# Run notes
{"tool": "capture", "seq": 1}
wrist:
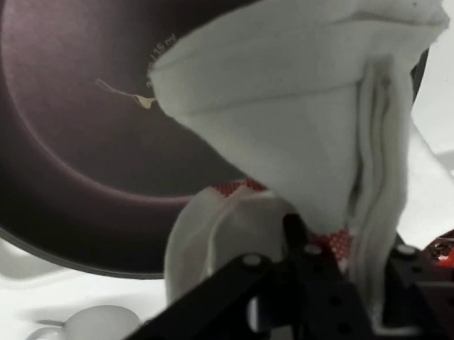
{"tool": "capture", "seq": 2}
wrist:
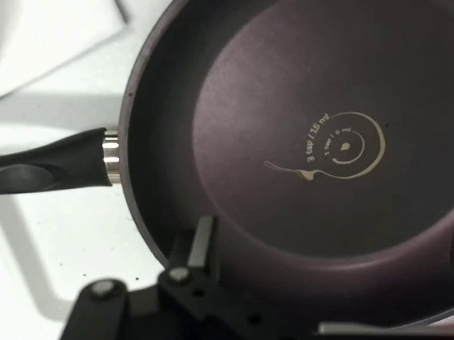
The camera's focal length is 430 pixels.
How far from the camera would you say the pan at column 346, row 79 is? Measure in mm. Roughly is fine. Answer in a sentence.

From the viewpoint of this photo, the pan at column 346, row 79 is 296 mm away.

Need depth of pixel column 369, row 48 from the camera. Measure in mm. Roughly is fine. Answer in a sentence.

From the look of it, pixel column 369, row 48 is 286 mm from the camera.

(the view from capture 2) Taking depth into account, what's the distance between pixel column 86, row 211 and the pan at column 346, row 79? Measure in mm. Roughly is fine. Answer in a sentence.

A straight line from pixel column 86, row 211 to the pan at column 346, row 79 would be 244 mm long.

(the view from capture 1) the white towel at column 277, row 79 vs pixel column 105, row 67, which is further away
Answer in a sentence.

Looking at the white towel at column 277, row 79 and pixel column 105, row 67, the one further back is pixel column 105, row 67.

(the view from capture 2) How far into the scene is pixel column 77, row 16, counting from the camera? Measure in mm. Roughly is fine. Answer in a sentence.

From the lens, pixel column 77, row 16 is about 293 mm away.

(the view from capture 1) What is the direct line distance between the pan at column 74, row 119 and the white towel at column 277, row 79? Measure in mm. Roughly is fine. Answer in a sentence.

The actual distance between the pan at column 74, row 119 and the white towel at column 277, row 79 is close to 207 mm.

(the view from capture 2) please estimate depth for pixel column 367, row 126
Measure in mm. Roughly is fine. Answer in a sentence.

The camera is separated from pixel column 367, row 126 by 310 mm.

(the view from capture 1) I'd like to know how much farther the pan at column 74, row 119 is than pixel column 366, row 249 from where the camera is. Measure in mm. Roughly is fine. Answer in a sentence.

The pan at column 74, row 119 sits deeper in the scene than pixel column 366, row 249, by 177 mm.

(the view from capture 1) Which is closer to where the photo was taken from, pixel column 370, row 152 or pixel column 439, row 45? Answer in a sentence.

Of pixel column 370, row 152 and pixel column 439, row 45, the lower depth value goes to pixel column 370, row 152.

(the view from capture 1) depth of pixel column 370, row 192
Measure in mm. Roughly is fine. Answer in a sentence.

Pixel column 370, row 192 has a depth from the camera of 138 mm.

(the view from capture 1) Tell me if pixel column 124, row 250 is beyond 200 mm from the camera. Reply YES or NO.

YES

